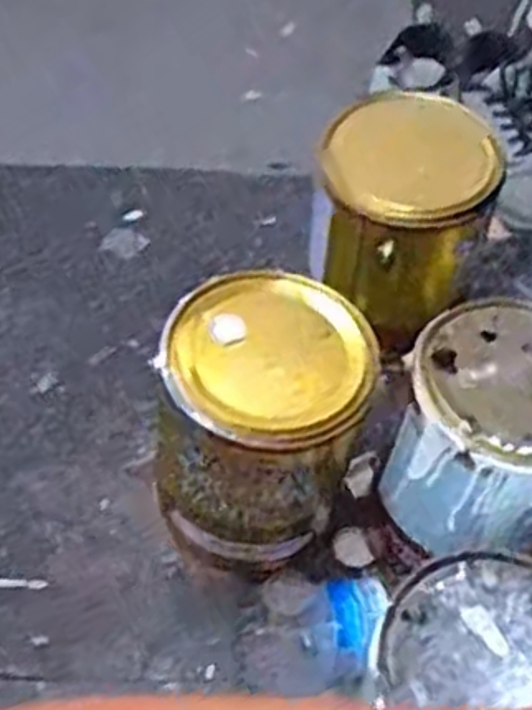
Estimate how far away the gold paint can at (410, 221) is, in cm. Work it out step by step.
Endpoints: (400, 90), (400, 353)
True size ≈ 24.8 cm
Size in the image = 353 − 90 = 263 px
Focal length ≈ 1060 px
Depth = focal length × true size / size in the image = 1060 × 24.8 / 263 = 100.0 cm
